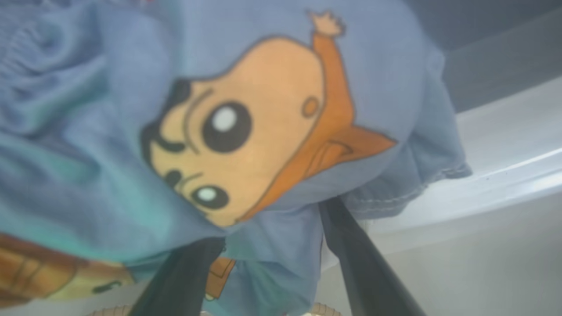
From this vantage point, how far off is the spot at pixel x=446, y=286?
37.6cm
What depth does the camera see the spot at pixel x=445, y=296 at?
36.8cm
From where this photo was taken, how far away is the spot at pixel x=452, y=302?
36.5cm
